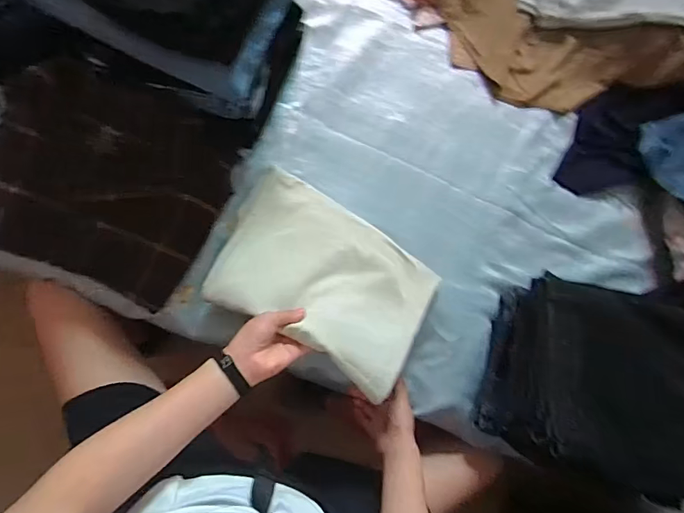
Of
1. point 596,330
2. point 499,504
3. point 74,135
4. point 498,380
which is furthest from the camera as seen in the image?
point 499,504

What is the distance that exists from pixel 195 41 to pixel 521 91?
1.844 feet

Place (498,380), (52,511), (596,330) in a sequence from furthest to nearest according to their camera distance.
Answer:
(596,330)
(498,380)
(52,511)

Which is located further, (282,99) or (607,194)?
(607,194)

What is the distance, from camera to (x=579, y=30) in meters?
0.839

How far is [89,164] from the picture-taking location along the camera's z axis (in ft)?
1.824

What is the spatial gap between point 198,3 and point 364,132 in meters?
0.319

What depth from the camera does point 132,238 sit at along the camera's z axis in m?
0.578

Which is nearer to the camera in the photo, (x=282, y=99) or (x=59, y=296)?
(x=59, y=296)

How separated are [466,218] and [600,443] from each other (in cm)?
42.0

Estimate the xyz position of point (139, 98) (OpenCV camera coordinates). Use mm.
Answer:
(-259, -200, 557)

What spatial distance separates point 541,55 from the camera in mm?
836

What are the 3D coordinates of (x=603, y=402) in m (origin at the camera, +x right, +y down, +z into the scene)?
(0.411, 0.234, 0.751)

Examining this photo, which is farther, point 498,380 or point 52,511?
point 498,380

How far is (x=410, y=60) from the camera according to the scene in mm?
769

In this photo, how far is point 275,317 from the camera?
1.702ft

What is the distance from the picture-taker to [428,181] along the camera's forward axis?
74.5cm

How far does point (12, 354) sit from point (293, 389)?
684 mm

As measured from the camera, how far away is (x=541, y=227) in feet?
2.570

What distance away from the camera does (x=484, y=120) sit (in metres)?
0.786

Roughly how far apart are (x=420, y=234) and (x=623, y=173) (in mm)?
365

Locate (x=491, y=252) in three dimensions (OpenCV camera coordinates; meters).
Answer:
(0.238, -0.005, 0.758)

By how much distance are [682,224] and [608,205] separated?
0.104 meters
